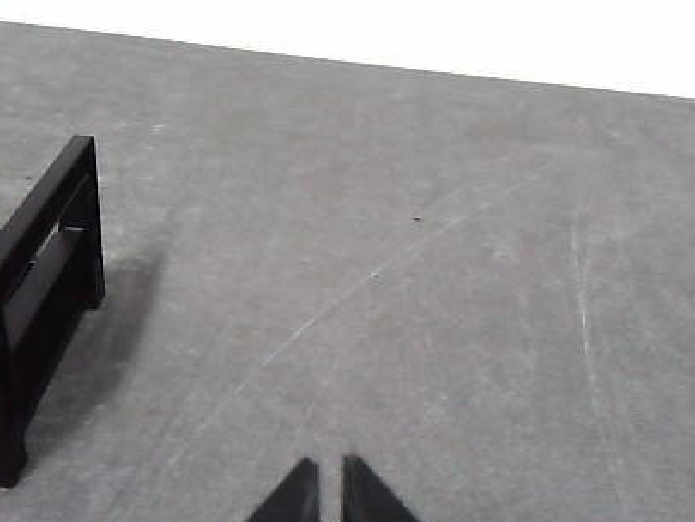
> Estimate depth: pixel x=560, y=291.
0.409m
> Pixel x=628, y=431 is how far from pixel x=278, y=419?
0.144m
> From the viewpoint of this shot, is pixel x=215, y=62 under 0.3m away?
no
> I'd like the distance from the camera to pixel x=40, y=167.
0.456m
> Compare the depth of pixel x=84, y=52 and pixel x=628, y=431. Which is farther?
pixel x=84, y=52
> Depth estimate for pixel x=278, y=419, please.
0.299m
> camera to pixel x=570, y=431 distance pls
0.315m
